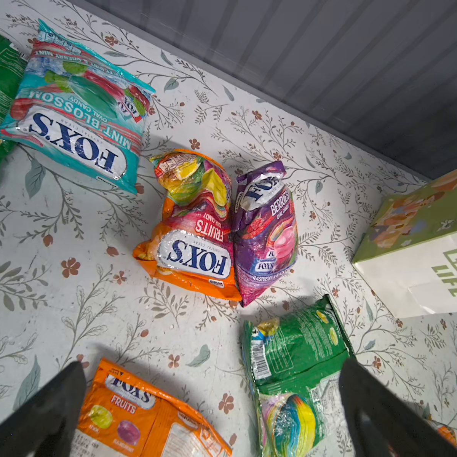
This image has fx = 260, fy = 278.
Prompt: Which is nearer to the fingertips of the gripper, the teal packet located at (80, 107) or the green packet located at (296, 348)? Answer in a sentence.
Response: I'd say the green packet.

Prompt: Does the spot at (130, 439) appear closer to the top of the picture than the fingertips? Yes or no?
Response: No.

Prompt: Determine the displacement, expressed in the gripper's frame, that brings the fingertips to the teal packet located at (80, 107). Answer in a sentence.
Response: In the end effector's own frame, reaching the teal packet located at (80, 107) takes a move of 12.4 cm to the left, 7.5 cm up and 21.3 cm forward.

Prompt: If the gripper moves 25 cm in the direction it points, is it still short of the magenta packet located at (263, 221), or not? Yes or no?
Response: No.

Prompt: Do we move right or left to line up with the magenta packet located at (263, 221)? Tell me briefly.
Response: Going by the photo, right.

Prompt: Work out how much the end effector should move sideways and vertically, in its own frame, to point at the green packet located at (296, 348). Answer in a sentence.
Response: The sideways and vertical offset from the gripper's axis to the green packet located at (296, 348) is 9.3 cm to the right and 14.2 cm down.

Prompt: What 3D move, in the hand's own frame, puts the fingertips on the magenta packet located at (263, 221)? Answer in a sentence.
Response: Move the gripper 5.6 cm to the right, 2.5 cm down and 17.9 cm forward.

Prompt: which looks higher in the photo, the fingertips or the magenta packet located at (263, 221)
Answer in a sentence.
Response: In the photo, the magenta packet located at (263, 221) appears higher than the fingertips.

